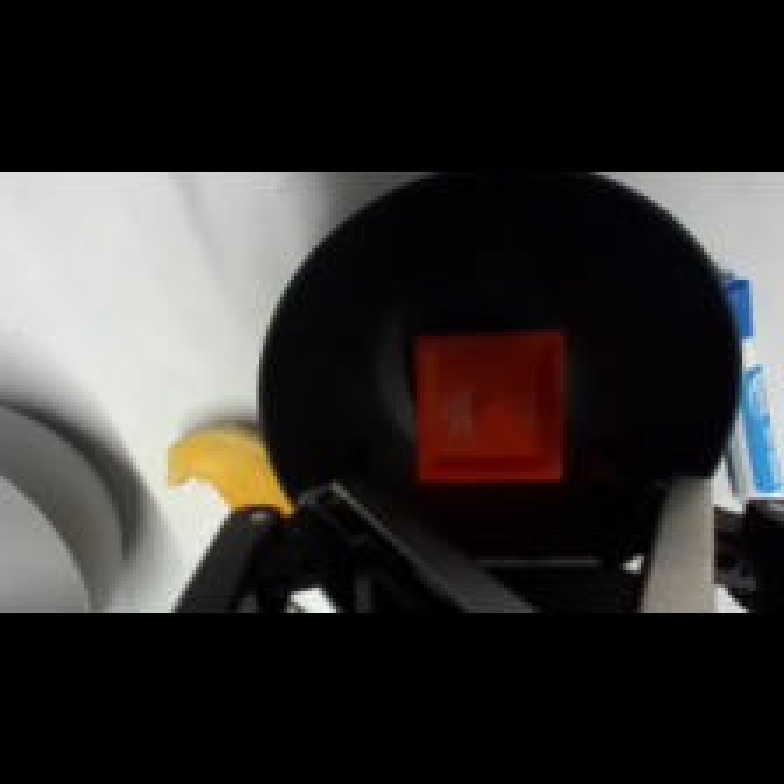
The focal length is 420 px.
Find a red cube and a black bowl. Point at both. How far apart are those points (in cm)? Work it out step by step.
Red cube: pixel (491, 407), depth: about 16.5 cm
Black bowl: pixel (334, 351), depth: about 18.3 cm
Difference in the image plane: about 6.8 cm
Depth difference = 18.3 - 16.5 = 1.8 cm
Straight-line distance = sqrt(difference in the image plane^2 + depth difference^2) = sqrt(6.8^2 + 1.8^2) = 7.0 cm
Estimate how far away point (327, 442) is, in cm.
18.5
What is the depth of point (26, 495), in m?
0.176
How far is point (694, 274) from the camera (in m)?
0.137
